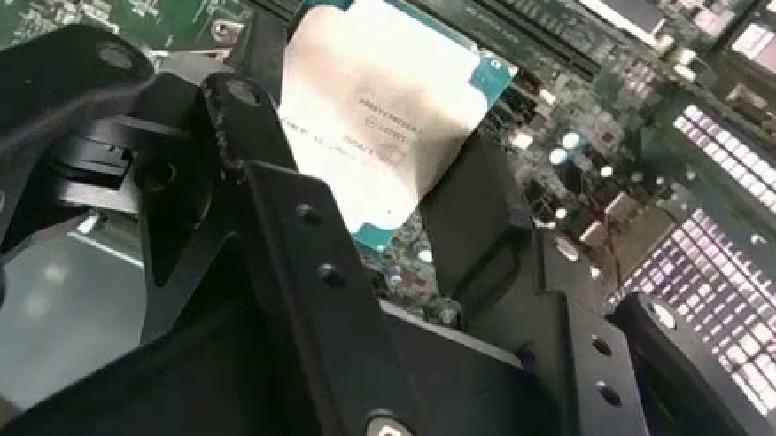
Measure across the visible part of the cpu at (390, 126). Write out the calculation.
Real span ≈ 4.1 cm
Edge pixels: (284, 63), (451, 163)
Apparent span = √((451 − 284)² + (163 − 63)²) = 195 px
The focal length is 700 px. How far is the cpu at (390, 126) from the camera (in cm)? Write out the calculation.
Distance = focal length × real span ÷ apparent span = 700 × 4.1 ÷ 195 = 14.7 cm
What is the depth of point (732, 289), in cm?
27.0
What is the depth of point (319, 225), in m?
0.086
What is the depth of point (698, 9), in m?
0.301
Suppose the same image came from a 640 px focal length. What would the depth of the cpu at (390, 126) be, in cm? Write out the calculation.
Distance = focal length × real span ÷ apparent span = 640 × 4.1 ÷ 195 = 13.5 cm
